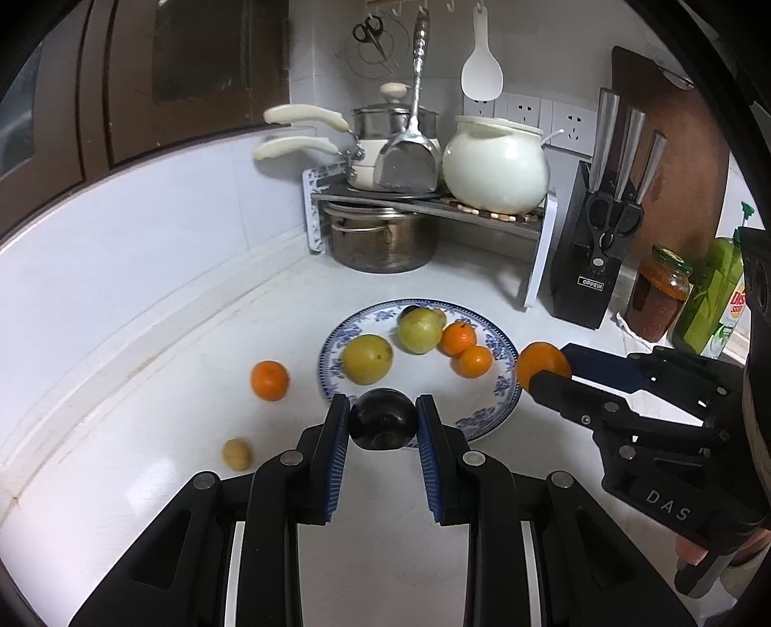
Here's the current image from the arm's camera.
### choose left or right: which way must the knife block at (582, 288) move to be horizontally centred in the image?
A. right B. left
B

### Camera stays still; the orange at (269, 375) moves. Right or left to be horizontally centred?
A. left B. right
B

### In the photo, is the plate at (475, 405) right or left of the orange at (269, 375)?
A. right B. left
A

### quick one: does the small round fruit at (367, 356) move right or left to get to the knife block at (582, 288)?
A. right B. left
A

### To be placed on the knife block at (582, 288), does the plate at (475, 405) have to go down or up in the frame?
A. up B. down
A

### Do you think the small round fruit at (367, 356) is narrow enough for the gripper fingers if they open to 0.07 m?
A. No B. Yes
B

